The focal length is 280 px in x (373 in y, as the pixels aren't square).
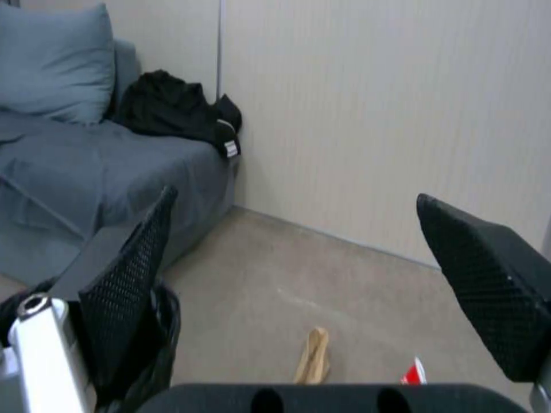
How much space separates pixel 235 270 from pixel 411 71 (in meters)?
0.829

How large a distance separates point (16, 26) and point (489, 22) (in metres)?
1.880

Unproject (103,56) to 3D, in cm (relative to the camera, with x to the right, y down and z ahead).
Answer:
(-74.6, -49.0, 119.0)

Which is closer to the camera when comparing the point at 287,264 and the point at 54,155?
the point at 54,155

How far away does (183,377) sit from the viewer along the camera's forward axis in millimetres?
638

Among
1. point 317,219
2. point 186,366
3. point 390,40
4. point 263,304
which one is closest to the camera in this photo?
point 186,366

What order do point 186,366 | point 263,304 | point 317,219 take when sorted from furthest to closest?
1. point 317,219
2. point 263,304
3. point 186,366

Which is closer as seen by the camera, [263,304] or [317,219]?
[263,304]

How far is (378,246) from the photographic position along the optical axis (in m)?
1.181

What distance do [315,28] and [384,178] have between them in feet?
1.714

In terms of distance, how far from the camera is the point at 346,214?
1.208 m

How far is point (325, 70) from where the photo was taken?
1.123m

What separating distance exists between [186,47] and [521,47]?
4.241 ft

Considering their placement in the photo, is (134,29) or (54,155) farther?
(134,29)

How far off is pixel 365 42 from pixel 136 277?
1139 mm

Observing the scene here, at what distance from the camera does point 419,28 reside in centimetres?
97.5

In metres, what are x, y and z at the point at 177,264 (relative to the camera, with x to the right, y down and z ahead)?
(-0.348, 0.147, 0.979)

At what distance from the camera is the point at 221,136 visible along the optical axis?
115.3cm

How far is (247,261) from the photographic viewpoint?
1.037m

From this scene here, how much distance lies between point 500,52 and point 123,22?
1.623 metres

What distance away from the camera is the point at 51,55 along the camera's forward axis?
3.806 ft

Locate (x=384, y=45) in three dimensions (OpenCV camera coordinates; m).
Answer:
(0.397, -0.451, 1.025)

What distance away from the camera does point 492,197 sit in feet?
3.257
